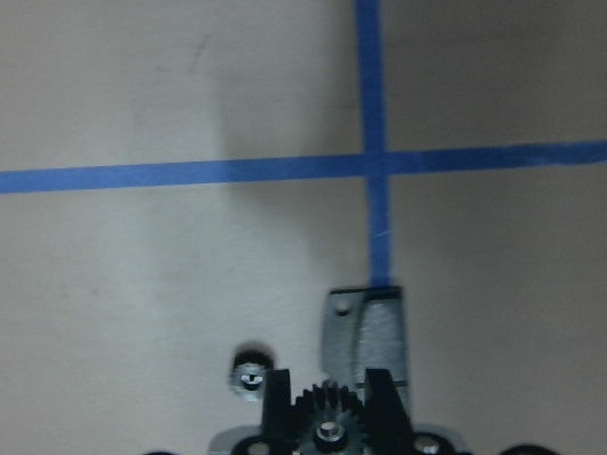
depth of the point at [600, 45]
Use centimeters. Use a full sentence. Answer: The point at [600, 45] appears at a camera distance of 22 cm.
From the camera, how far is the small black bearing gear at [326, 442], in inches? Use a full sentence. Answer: Relative to the camera, the small black bearing gear at [326, 442] sits at a depth of 6 in.
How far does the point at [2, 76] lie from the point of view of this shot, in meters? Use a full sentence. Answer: The point at [2, 76] has a depth from the camera of 0.22 m.
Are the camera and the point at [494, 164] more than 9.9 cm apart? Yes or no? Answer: yes
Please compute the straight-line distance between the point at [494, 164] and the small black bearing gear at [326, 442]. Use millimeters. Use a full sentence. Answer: The small black bearing gear at [326, 442] lies at a distance from the point at [494, 164] of about 142 mm.
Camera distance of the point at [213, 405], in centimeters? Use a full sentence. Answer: The camera sees the point at [213, 405] at a depth of 27 cm.
